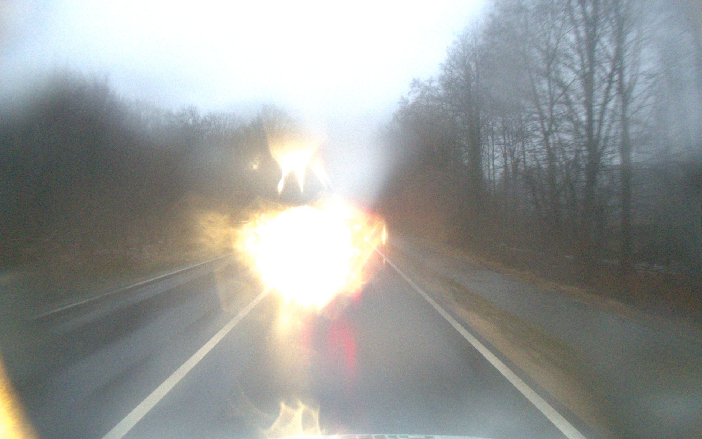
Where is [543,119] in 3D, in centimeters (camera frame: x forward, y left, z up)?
(2450, -773, 384)

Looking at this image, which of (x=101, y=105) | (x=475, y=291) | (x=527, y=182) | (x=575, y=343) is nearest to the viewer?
(x=575, y=343)

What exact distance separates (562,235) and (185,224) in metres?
27.1

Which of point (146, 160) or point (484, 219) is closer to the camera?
point (146, 160)

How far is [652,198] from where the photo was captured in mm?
17546

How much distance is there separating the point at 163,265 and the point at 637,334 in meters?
14.9

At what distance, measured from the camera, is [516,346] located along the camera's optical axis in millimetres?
7482

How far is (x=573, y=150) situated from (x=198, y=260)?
57.2ft

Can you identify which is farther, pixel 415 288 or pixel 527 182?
pixel 527 182

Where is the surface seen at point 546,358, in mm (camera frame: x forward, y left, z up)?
(6921, -2221, -1595)

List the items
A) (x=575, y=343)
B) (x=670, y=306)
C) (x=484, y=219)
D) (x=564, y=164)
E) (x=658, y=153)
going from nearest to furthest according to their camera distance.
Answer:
(x=575, y=343) → (x=670, y=306) → (x=658, y=153) → (x=564, y=164) → (x=484, y=219)

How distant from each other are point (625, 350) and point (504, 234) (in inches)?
1625

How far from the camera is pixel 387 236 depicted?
1378 inches

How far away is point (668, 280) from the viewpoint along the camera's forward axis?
1675cm

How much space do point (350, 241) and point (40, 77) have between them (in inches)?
704

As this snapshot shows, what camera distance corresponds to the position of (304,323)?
8.61m

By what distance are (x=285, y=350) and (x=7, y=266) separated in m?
15.2

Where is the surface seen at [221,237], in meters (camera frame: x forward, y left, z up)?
(49.88, 11.48, -1.77)

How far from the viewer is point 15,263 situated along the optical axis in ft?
64.3

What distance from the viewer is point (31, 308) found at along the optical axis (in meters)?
10.6

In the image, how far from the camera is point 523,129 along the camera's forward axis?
2759cm

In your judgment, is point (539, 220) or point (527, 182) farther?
point (527, 182)

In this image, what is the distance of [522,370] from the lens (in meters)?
6.69
